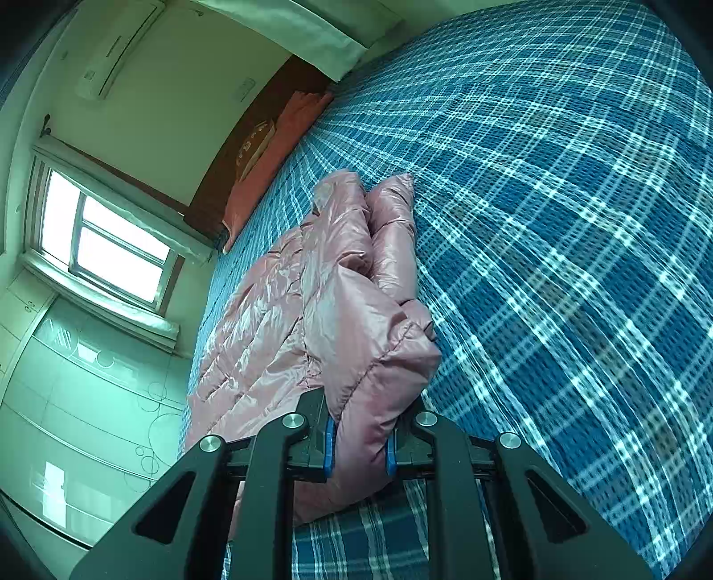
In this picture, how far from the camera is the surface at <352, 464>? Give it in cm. Around 8 cm
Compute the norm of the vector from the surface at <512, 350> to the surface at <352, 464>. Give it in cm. Around 8 cm
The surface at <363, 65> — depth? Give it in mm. Around 980 mm
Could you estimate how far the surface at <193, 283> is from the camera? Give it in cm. Around 193 cm
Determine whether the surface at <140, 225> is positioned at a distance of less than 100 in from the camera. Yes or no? Yes
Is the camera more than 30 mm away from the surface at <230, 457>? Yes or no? Yes
